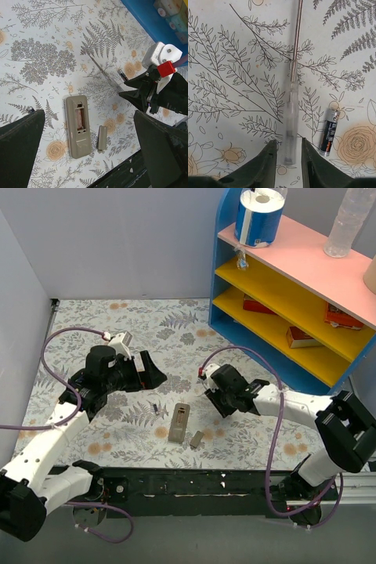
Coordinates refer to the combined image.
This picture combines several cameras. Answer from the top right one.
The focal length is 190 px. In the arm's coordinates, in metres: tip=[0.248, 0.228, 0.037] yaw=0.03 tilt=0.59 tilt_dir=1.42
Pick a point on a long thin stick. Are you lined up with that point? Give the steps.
Long thin stick: pixel (292, 94)
Going straight down, the gripper lands at: (286, 134)
Gap right in the image ≈ 0.005 m
Gap up in the image ≈ 0.036 m
Image right, in the arm's axes = (cos(yaw), sin(yaw)) = (cos(0.03), sin(0.03)) = (1.000, 0.030)
Image up, in the arm's axes = (-sin(yaw), cos(yaw)) = (-0.030, 1.000)
Move = gap right * image right + gap up * image up = 0.005 * (1.000, 0.030) + 0.036 * (-0.030, 1.000) = (0.004, 0.036) m
Target = tip + move = (0.248, 0.228) + (0.004, 0.036) = (0.252, 0.264) m
Distance to move = sqrt(0.004^2 + 0.036^2) = 0.036 m
Lined up (within 0.02 m)? 0.036 >= 0.02, so no
